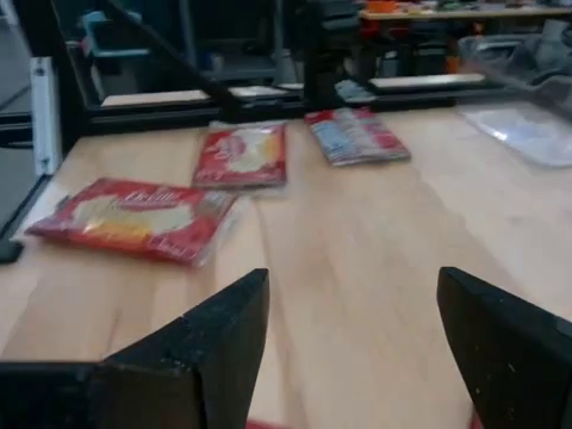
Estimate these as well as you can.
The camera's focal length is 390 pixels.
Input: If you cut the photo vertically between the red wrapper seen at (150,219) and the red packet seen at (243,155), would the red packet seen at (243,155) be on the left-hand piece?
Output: No
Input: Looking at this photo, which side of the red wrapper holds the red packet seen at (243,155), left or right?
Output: Right
